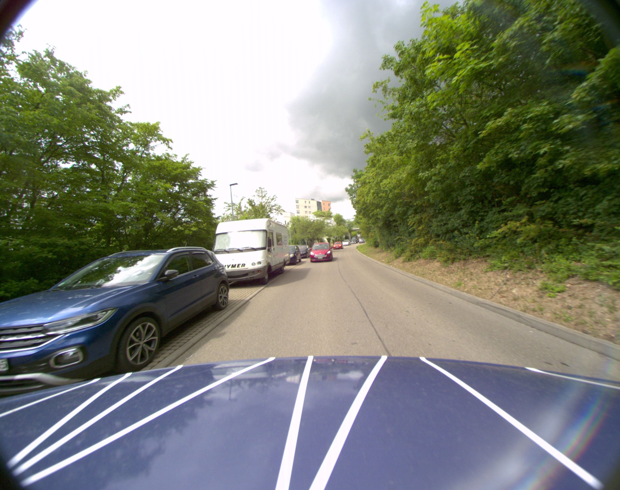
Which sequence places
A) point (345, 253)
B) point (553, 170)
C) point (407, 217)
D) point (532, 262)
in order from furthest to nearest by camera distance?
point (345, 253)
point (407, 217)
point (532, 262)
point (553, 170)

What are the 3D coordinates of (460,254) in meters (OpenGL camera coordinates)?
(5.07, -0.25, -7.38)

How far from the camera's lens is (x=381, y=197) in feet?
41.2

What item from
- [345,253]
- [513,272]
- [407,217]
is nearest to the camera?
[513,272]

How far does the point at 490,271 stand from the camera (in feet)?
18.9

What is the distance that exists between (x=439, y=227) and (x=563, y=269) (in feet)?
13.7

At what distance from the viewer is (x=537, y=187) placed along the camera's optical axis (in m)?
4.62

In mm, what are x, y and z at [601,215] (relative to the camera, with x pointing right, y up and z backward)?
(4836, 529, -3625)

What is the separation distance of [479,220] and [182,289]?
8.41 meters

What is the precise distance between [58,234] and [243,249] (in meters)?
5.82

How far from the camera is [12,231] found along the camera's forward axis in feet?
18.3

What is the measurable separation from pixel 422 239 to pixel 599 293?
22.0 feet

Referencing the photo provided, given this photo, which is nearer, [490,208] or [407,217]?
[490,208]

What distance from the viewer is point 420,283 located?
771 centimetres

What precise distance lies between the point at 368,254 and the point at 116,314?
19.9 metres

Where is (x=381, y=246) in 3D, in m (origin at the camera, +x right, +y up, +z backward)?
(6.69, 0.05, -20.86)

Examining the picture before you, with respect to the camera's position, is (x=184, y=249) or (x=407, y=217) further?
(x=184, y=249)

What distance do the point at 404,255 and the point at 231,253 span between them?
9443 millimetres

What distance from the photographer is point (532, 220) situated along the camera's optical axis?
17.4ft

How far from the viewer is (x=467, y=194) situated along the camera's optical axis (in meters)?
6.73

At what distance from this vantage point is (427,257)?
9.76m

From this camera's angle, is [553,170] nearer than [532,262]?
Yes

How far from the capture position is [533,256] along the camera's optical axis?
5.16 m
